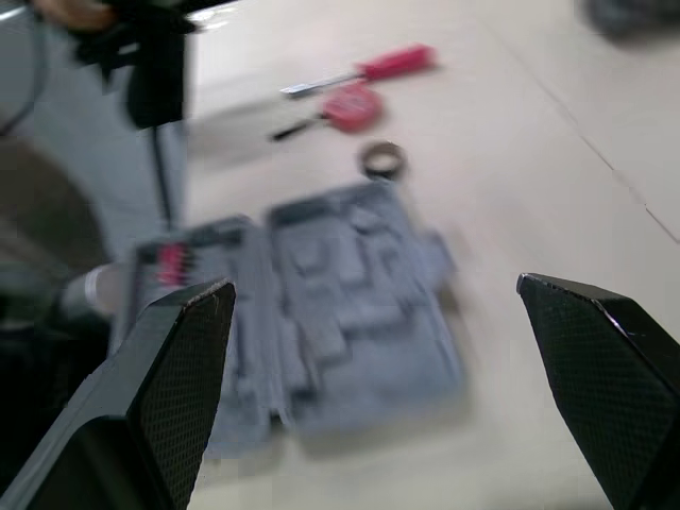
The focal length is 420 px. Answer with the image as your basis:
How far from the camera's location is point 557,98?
1.390ft

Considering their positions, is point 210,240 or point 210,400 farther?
point 210,240

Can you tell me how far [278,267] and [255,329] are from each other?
0.063 meters

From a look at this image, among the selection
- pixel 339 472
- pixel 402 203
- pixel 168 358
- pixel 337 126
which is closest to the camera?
pixel 168 358

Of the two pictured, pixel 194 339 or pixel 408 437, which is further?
pixel 408 437

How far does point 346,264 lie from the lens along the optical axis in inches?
13.28

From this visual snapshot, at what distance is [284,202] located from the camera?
400 millimetres

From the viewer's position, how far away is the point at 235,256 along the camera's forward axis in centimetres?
36.1

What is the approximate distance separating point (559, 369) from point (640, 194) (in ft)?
1.083

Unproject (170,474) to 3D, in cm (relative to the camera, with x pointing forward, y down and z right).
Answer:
(6.4, 3.4, -2.7)

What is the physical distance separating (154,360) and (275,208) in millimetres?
316

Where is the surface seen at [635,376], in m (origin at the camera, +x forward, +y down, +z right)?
(0.063, 0.019, 0.045)

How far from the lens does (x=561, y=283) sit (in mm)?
86

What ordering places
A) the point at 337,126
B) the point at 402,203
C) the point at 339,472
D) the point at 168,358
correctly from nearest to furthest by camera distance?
1. the point at 168,358
2. the point at 339,472
3. the point at 402,203
4. the point at 337,126

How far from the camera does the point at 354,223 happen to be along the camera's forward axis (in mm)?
358

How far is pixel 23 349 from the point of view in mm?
333

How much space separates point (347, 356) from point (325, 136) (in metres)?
0.249

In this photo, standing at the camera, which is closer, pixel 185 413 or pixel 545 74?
pixel 185 413

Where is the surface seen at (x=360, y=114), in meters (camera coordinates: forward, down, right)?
(0.434, -0.146, 0.018)

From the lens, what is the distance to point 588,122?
397mm

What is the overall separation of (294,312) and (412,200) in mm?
145

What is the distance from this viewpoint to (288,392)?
27.6 cm
